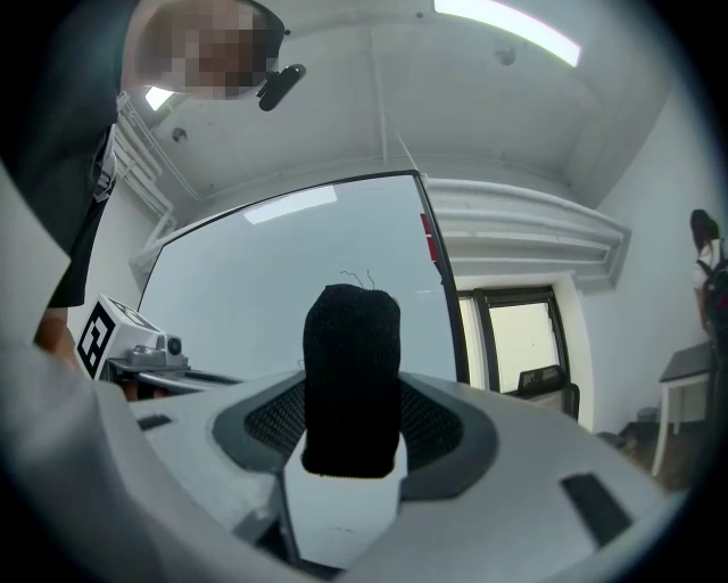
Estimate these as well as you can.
The spot at pixel (x=504, y=196) sits 31.2 inches from the camera.
In the real scene, the spot at pixel (x=347, y=271) and the spot at pixel (x=266, y=352) are separated by 8.4 inches, point to point.
Seen from the camera, the spot at pixel (x=266, y=352) lies at a depth of 11.1 inches.
The spot at pixel (x=456, y=146) sits deeper in the scene than the spot at pixel (x=412, y=247), by 47.8 inches.
The estimated depth of the spot at pixel (x=347, y=271) from the camera is 12.5 inches.
The camera is separated from the spot at pixel (x=289, y=333) by 11.4 inches.
